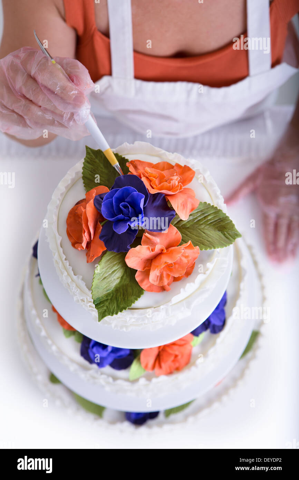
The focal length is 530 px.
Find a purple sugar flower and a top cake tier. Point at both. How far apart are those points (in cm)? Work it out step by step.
Purple sugar flower: pixel (131, 212), depth ≈ 48.1 cm
Top cake tier: pixel (150, 303), depth ≈ 52.7 cm
Gap across the image ≈ 9.0 cm
Depth gap = 52.7 − 48.1 = 4.6 cm
Total distance = √(gap across the image² + depth gap²) = √(9.0² + 4.6²) = 10.1 cm
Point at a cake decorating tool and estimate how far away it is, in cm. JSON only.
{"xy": [89, 122], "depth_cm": 52.5}
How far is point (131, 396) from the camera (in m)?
0.658
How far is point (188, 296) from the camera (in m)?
0.537
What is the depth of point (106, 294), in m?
0.496
